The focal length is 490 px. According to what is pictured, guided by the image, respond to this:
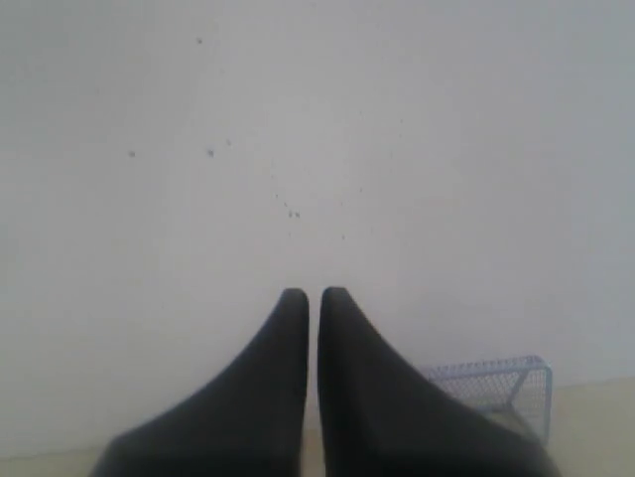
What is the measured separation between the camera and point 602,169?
2.287 ft

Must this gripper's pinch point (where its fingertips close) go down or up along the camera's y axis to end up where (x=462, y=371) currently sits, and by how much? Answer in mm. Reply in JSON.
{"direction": "down", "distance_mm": 163}

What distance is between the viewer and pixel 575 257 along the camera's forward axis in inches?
28.57

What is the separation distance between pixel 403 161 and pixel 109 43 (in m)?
0.396

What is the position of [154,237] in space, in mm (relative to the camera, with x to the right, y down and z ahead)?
(-211, 27, 640)

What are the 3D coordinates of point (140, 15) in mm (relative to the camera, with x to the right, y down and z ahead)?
(-210, -240, 590)

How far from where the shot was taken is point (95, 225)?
0.630 meters

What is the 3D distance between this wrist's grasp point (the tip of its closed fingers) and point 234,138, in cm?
53.8

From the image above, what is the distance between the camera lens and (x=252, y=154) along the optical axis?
2.087 ft

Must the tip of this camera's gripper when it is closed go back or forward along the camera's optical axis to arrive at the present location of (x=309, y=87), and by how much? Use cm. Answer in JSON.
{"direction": "forward", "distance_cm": 50.8}

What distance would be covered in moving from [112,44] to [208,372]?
0.444m

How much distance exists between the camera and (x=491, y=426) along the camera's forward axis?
0.061 m

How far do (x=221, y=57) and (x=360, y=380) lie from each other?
59.2cm

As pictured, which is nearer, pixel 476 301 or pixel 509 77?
pixel 509 77

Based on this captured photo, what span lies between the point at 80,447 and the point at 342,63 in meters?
0.635

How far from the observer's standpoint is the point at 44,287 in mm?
636

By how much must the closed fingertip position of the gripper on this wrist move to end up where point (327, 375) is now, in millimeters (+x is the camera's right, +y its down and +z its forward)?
(1, 0, -22)

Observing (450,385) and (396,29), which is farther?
(450,385)

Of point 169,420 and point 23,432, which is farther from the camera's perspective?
point 23,432

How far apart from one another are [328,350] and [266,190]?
1.837 ft

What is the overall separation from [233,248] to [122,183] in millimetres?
163

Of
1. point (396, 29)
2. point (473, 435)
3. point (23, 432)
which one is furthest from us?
point (23, 432)

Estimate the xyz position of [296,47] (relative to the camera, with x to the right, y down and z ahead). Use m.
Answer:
(-0.024, -0.212, 0.616)

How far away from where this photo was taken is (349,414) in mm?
64

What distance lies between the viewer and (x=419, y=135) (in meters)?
0.656

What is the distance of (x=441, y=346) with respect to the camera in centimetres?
73.7

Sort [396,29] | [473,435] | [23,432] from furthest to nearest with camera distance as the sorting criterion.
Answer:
[23,432] → [396,29] → [473,435]
